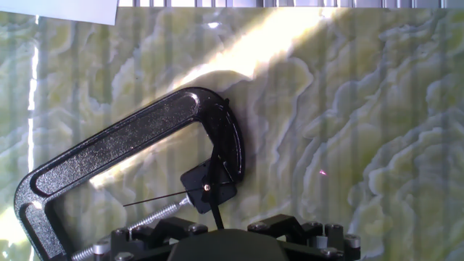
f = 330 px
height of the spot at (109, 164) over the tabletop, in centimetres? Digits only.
1.9
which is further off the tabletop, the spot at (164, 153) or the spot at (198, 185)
spot at (198, 185)
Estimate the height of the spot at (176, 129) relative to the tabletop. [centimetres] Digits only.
1.7
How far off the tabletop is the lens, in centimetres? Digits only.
41.6
